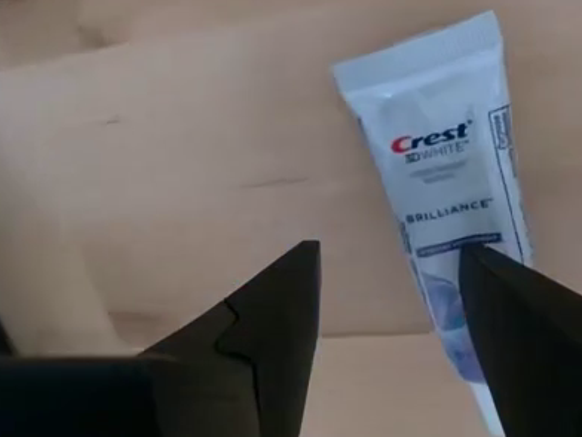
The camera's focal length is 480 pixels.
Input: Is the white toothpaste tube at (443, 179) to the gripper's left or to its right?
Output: Right for the white toothpaste tube at (443, 179).
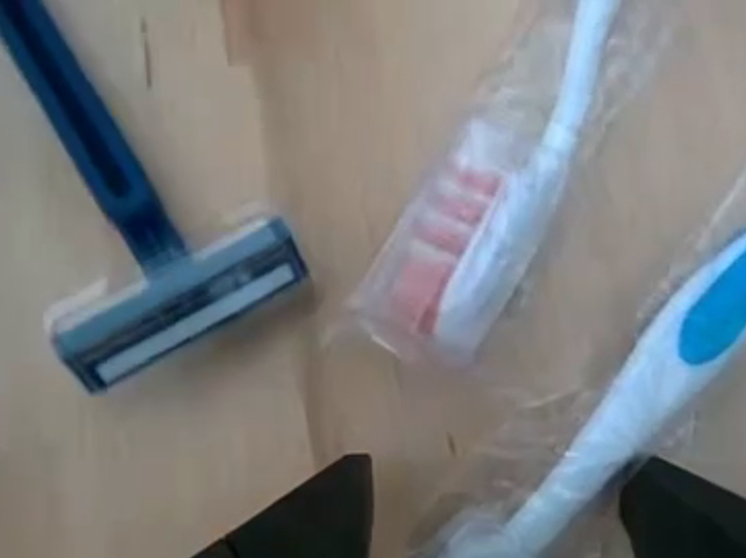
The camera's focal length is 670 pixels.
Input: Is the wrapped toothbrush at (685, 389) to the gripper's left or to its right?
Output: Right for the wrapped toothbrush at (685, 389).
